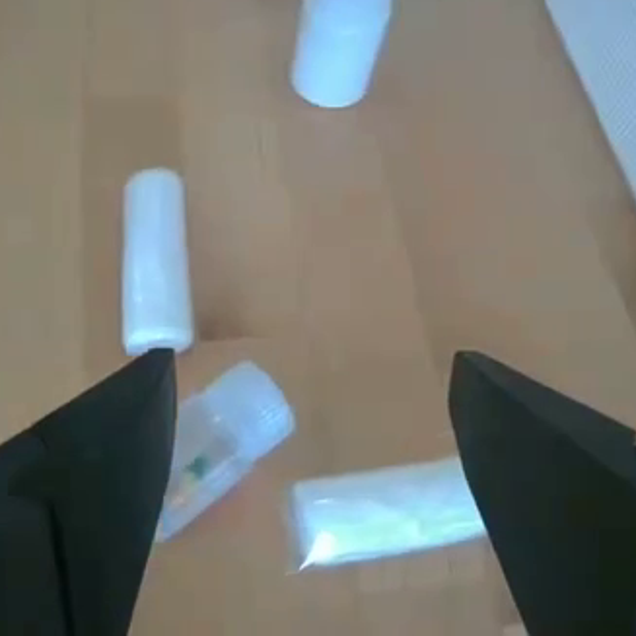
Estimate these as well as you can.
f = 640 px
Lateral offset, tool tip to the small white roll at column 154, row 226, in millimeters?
51 left
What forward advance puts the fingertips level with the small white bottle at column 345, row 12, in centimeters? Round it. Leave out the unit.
20
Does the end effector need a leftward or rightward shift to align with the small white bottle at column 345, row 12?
right
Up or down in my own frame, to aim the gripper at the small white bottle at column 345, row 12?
up
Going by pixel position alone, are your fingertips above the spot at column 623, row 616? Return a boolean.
true
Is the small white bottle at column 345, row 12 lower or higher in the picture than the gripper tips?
higher
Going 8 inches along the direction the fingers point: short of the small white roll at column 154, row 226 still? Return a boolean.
false
